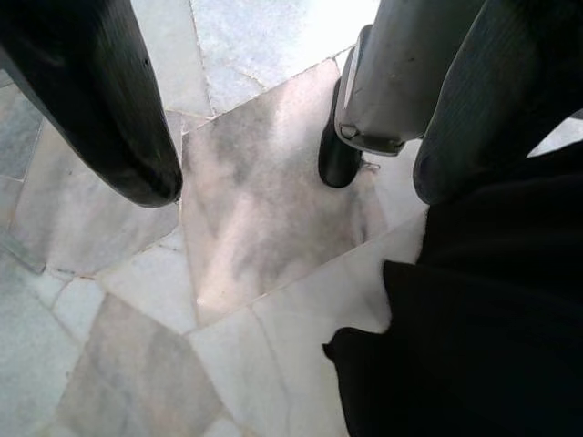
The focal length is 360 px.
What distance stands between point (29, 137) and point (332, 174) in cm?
50.7

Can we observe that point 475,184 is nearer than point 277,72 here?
Yes

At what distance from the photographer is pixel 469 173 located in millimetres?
82

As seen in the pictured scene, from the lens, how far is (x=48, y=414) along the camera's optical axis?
0.63 metres

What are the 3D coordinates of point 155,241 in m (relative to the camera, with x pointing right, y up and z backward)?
(-0.232, -0.028, -0.617)

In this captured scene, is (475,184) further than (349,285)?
No

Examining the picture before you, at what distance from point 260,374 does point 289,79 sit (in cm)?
50.3

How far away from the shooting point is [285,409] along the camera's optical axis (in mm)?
637

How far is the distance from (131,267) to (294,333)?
0.987 ft

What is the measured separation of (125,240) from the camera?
617 millimetres

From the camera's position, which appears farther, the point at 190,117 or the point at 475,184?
the point at 190,117

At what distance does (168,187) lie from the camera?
0.09 meters

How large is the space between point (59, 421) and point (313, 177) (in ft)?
2.02

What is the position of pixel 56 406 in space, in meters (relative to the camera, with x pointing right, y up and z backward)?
(-0.412, -0.317, -0.634)

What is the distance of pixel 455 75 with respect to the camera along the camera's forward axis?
79 mm

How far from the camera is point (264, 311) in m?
0.62

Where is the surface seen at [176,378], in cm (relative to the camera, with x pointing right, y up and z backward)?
(-20.2, -26.6, -63.2)

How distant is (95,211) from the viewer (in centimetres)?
61.5

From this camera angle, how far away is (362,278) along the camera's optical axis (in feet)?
2.02

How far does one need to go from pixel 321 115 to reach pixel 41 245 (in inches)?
20.58

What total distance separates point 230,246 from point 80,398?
378 mm
